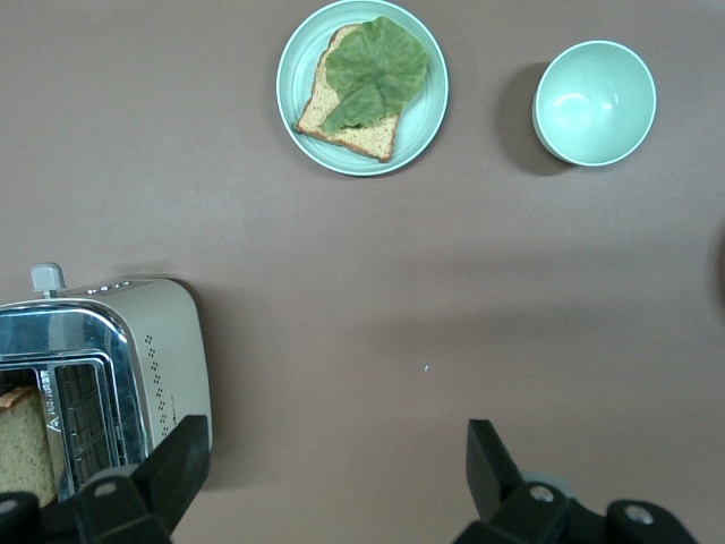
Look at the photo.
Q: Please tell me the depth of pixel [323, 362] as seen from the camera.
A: 56.5 centimeters
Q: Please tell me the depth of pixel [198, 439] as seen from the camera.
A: 14.5 centimeters
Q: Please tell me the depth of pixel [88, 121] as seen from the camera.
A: 52.7 centimeters
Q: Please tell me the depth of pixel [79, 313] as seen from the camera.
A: 37.7 centimeters
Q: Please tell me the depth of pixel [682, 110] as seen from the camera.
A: 53.8 centimeters
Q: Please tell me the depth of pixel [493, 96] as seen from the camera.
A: 53.2 centimeters
